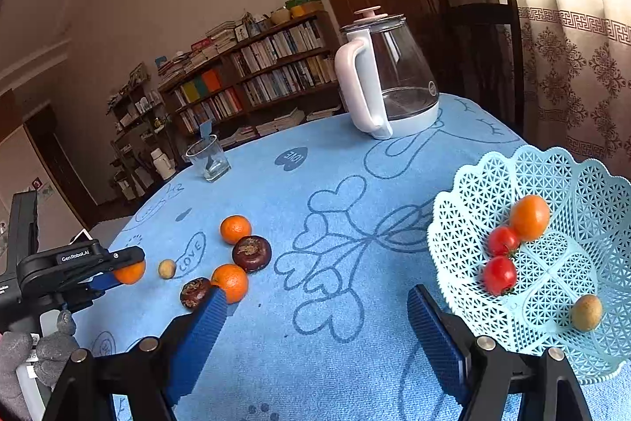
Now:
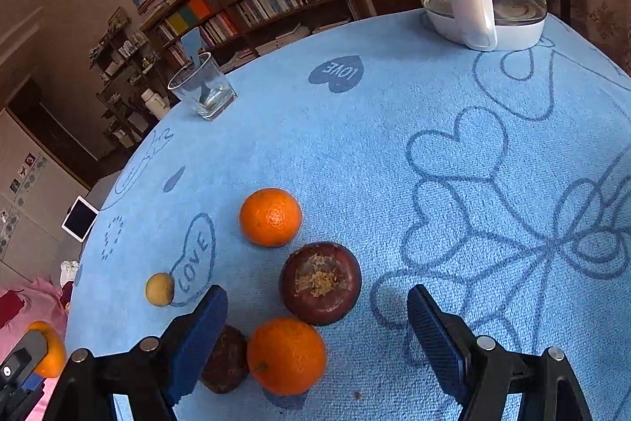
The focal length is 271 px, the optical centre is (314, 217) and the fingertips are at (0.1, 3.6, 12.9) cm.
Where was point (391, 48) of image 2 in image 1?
[329, 141]
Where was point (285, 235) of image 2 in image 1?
[240, 236]
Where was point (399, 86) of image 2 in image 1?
[319, 166]
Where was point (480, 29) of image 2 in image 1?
[370, 127]
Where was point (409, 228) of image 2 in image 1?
[299, 234]
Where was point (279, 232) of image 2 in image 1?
[237, 233]
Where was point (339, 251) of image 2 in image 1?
[260, 238]
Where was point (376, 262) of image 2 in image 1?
[280, 248]
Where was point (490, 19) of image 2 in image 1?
[382, 117]
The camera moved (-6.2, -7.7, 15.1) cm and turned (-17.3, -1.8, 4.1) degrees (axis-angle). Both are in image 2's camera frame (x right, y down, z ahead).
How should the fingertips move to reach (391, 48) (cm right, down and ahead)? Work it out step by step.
Match in image 1: (329, 141)
Lens distortion: too large to triangulate
Depth by eye ~ 24.7 cm
Right of the camera ~ 8.5 cm
Down from the camera ~ -18.6 cm
Offset = (right, down, depth) - fingertips = (8.5, -18.6, 24.7) - (0.1, 3.6, 12.9) = (8.4, -22.2, 11.8) cm
Between the fingers? no
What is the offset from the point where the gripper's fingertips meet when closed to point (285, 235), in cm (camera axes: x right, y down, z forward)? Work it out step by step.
Match in image 1: (240, 236)
Lens distortion: small
Without the rotation = (240, 236) rotated by (17.3, 1.8, -4.1) degrees = (246, 158)
Parallax in y = 158 - 235 = -77 px
Pixels from centre = 158 - 217 = -59 px
Depth = (focal length * move down - pixels from centre * move ahead) / parallax = (271 * (-7.7) - (-59) * 15.1) / (-77) = (-2086.7 - (-890.9)) / (-77) = -1195.8 / (-77) = 15.5 cm
Right of the camera = (x - centre x) * depth / focal length = (285 - 314) * 15.5 / 271 = -1.7 cm
Down from the camera = (y - centre y) * depth / focal length = (235 - 217) * 15.5 / 271 = 1.0 cm
Offset = (right, down, depth) - fingertips = (-1.7, 1.0, 15.5) - (0.1, 3.6, 12.9) = (-1.8, -2.6, 2.6) cm
Between the fingers? no
